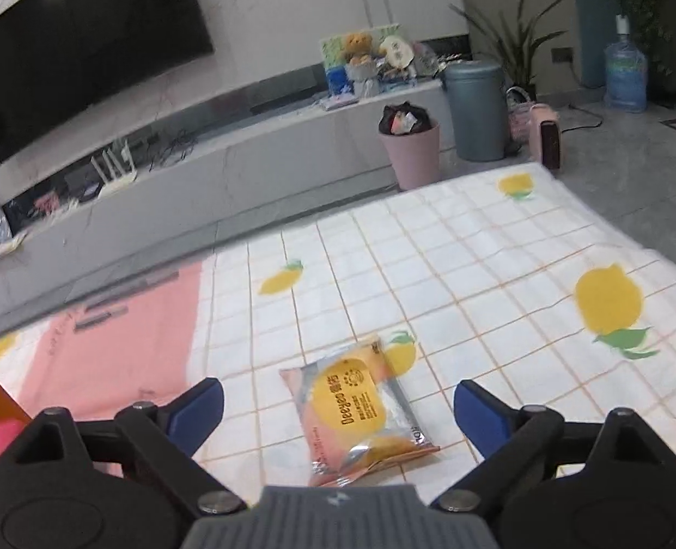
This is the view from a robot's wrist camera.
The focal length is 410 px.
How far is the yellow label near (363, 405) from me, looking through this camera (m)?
0.28
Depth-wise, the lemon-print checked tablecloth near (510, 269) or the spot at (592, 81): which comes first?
lemon-print checked tablecloth near (510, 269)
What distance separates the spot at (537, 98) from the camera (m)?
1.99
